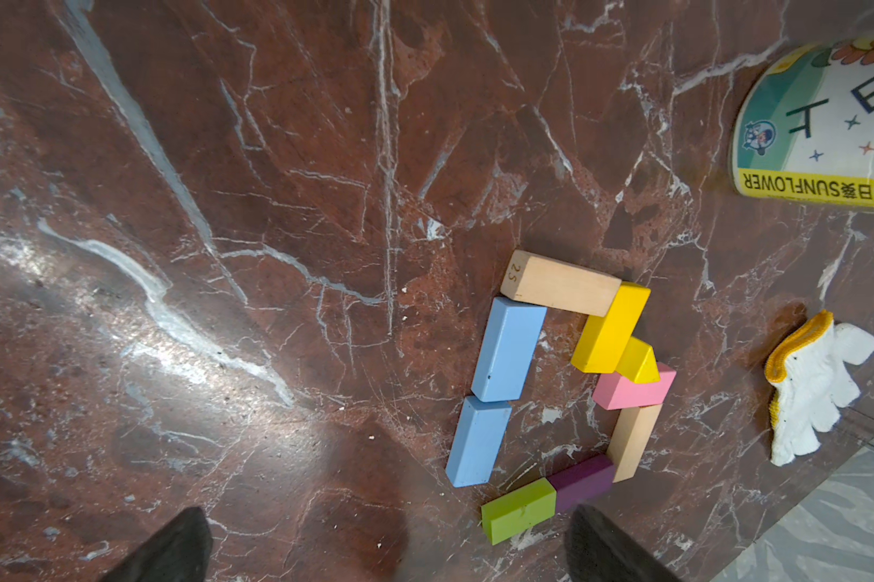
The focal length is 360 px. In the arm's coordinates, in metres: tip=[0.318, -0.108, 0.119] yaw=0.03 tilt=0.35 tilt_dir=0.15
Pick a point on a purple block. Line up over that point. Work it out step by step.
Purple block: at (582, 481)
Going straight down, the gripper lands at: (317, 336)
Error right in the picture ≈ 0.203 m
Error up in the picture ≈ -0.154 m
Picture right, in the arm's axes = (cos(yaw), sin(yaw)) = (cos(0.03), sin(0.03)) = (1.000, 0.030)
Picture up, in the arm's axes = (-sin(yaw), cos(yaw)) = (-0.030, 1.000)
Move = error right · picture right + error up · picture up = 0.203 · (1.000, 0.030) + (-0.154) · (-0.030, 1.000) = (0.208, -0.148) m
New position = tip + move = (0.318, -0.108) + (0.208, -0.148) = (0.526, -0.256) m
Distance to move = √(0.208² + (-0.148)²) = 0.255 m
Already lined up (within 0.02 m)? 0.255 ≥ 0.02, so no
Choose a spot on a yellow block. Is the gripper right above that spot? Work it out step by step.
Yellow block: at (603, 341)
Going straight down, the gripper lands at: (317, 336)
Error right in the picture ≈ 0.185 m
Error up in the picture ≈ -0.027 m
Picture right, in the arm's axes = (cos(yaw), sin(yaw)) = (cos(0.03), sin(0.03)) = (1.000, 0.030)
Picture up, in the arm's axes = (-sin(yaw), cos(yaw)) = (-0.030, 1.000)
Move = error right · picture right + error up · picture up = 0.185 · (1.000, 0.030) + (-0.027) · (-0.030, 1.000) = (0.186, -0.021) m
New position = tip + move = (0.318, -0.108) + (0.186, -0.021) = (0.504, -0.129) m
Distance to move = √(0.186² + (-0.021)²) = 0.187 m
Lined up (within 0.02 m)? 0.187 ≥ 0.02, so no
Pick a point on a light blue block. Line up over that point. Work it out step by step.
Light blue block: at (510, 334)
Going straight down, the gripper lands at: (317, 336)
Error right in the picture ≈ 0.109 m
Error up in the picture ≈ -0.009 m
Picture right, in the arm's axes = (cos(yaw), sin(yaw)) = (cos(0.03), sin(0.03)) = (1.000, 0.030)
Picture up, in the arm's axes = (-sin(yaw), cos(yaw)) = (-0.030, 1.000)
Move = error right · picture right + error up · picture up = 0.109 · (1.000, 0.030) + (-0.009) · (-0.030, 1.000) = (0.109, -0.006) m
New position = tip + move = (0.318, -0.108) + (0.109, -0.006) = (0.427, -0.114) m
Distance to move = √(0.109² + (-0.006)²) = 0.109 m
Already lined up (within 0.02 m)? 0.109 ≥ 0.02, so no
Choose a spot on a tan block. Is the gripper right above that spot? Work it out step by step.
Tan block: at (549, 283)
Going straight down, the gripper lands at: (317, 336)
Error right in the picture ≈ 0.132 m
Error up in the picture ≈ 0.017 m
Picture right, in the arm's axes = (cos(yaw), sin(yaw)) = (cos(0.03), sin(0.03)) = (1.000, 0.030)
Picture up, in the arm's axes = (-sin(yaw), cos(yaw)) = (-0.030, 1.000)
Move = error right · picture right + error up · picture up = 0.132 · (1.000, 0.030) + 0.017 · (-0.030, 1.000) = (0.131, 0.021) m
New position = tip + move = (0.318, -0.108) + (0.131, 0.021) = (0.449, -0.087) m
Distance to move = √(0.131² + 0.021²) = 0.133 m
Lined up (within 0.02 m)? 0.133 ≥ 0.02, so no
